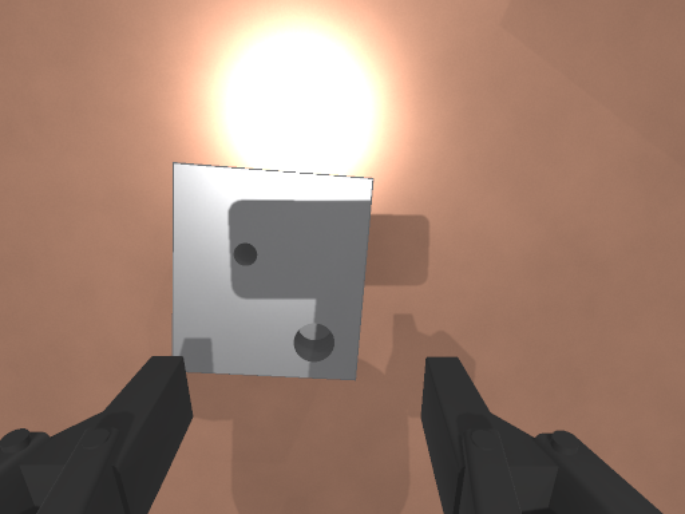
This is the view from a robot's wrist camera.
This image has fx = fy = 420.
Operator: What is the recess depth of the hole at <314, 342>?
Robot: About 1.9 cm.
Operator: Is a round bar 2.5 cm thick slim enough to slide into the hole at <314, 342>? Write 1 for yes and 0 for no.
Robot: 0
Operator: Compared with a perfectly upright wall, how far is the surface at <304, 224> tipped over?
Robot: About 90 degrees.
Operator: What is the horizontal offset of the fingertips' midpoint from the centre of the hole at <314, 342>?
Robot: About 0.4 cm.
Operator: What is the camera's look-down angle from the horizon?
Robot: About 79 degrees.
